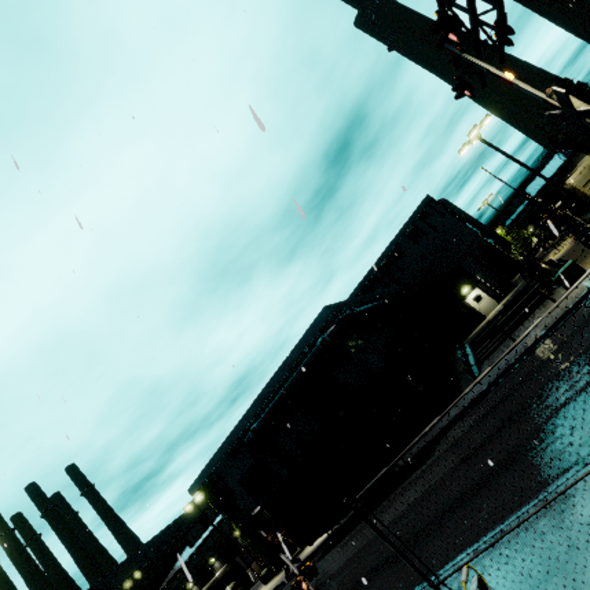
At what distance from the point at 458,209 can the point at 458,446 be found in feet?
175

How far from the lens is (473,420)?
22.0m

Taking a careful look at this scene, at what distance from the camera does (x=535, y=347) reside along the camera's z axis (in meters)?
23.2

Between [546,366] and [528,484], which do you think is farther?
[546,366]

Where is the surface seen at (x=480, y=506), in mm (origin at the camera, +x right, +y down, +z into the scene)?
(5190, 6061, 12484)

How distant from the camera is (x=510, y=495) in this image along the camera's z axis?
37.6ft

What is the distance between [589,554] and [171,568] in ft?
243

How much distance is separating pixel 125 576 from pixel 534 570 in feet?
230

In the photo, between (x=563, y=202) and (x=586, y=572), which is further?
(x=563, y=202)

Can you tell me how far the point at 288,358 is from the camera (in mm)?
33174

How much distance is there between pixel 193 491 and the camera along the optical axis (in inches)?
1498

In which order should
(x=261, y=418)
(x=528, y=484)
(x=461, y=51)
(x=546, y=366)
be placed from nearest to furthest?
(x=461, y=51)
(x=528, y=484)
(x=546, y=366)
(x=261, y=418)

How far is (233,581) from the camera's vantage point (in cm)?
4968

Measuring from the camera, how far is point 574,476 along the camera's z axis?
904 cm

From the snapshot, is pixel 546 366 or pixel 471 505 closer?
pixel 471 505

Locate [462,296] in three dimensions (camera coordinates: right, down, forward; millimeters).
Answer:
(15122, 433, 42107)

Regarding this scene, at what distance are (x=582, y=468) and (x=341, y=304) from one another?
83.8ft

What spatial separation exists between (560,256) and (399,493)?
119 ft

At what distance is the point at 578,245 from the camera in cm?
4265

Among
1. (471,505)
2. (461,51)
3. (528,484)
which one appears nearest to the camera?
(461,51)

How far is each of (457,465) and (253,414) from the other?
65.0ft

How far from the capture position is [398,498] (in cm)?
2206

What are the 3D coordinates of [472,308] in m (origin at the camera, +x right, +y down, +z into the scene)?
(15.91, 1.56, 41.83)
